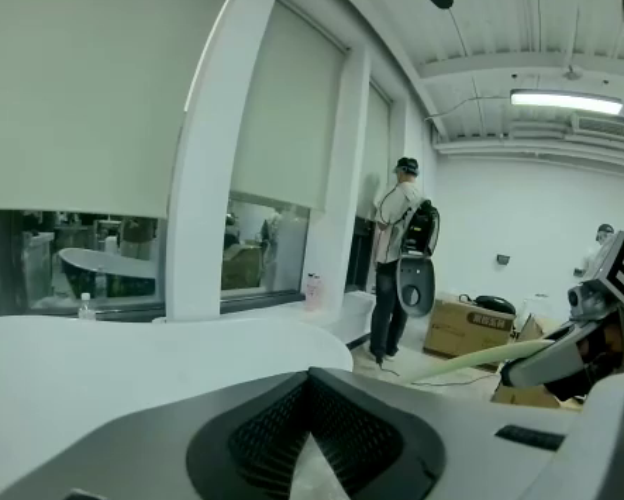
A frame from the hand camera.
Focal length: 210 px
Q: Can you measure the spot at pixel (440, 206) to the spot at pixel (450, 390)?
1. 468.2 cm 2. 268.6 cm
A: 2
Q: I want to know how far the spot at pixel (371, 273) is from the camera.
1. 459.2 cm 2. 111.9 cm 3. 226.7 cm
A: 3
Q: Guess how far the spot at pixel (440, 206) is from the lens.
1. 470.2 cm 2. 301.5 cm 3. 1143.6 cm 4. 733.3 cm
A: 2
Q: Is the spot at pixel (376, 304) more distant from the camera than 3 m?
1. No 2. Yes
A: 1
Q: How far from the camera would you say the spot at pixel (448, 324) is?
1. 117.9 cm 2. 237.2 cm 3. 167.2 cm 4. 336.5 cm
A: 3
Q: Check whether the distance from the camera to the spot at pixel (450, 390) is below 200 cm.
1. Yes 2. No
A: 1
